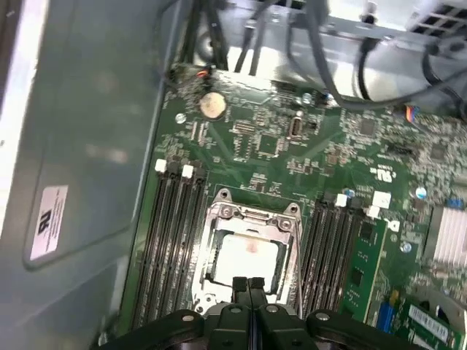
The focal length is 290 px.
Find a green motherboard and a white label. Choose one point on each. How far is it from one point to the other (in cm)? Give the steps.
Green motherboard: pixel (281, 146), depth ≈ 22.8 cm
White label: pixel (54, 195), depth ≈ 12.0 cm
Gap across the image ≈ 11.8 cm
Depth gap = 22.8 - 12.0 = 10.8 cm
Distance = sqrt(gap across the image^2 + depth gap^2) = sqrt(11.8^2 + 10.8^2) = 16.0 cm
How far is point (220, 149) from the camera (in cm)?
22.9
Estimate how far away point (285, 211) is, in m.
0.23
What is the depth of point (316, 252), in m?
0.23
